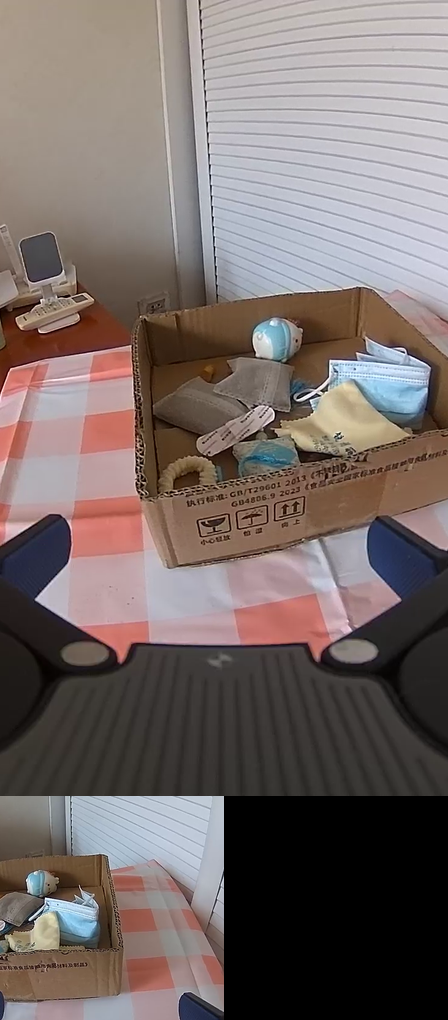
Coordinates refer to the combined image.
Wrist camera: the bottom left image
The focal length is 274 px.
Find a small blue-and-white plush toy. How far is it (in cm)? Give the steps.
Pixel: (41, 882)
Endpoints: (37, 896), (45, 871)
Span in pixels = √((45 − 37)² + (896 − 871)²) = 26 px
True span ≈ 4.4 cm
Distance from the camera = focal length × true span / span in pixels = 274 × 4.4 / 26 = 46.4 cm
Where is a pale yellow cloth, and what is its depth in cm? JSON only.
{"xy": [39, 932], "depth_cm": 34.4}
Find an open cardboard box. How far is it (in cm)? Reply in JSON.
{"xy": [43, 976], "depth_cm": 27.9}
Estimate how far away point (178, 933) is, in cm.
40.4
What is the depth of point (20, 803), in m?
0.96
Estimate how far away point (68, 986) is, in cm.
29.1
